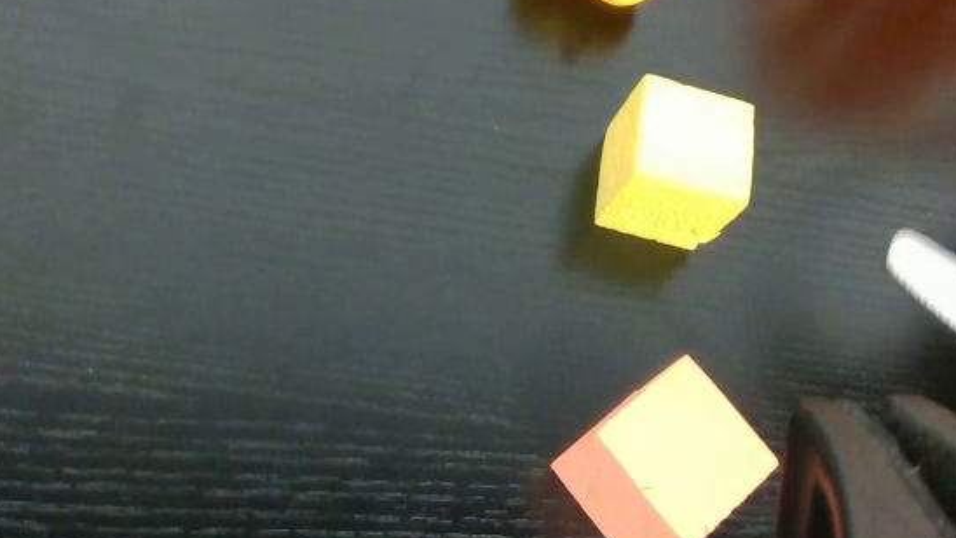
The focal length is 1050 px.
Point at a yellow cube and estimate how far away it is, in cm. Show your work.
Position in the image: (679, 145)
Endpoints: (657, 240), (699, 90)
Size in pixels = √((699 - 657)² + (240 - 90)²) = 156 px
True size ≈ 5.0 cm
Distance from the camera = focal length × true size / size in pixels = 1050 × 5.0 / 156 = 33.7 cm
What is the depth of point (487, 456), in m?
0.30
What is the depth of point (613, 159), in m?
0.34
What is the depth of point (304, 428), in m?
0.29
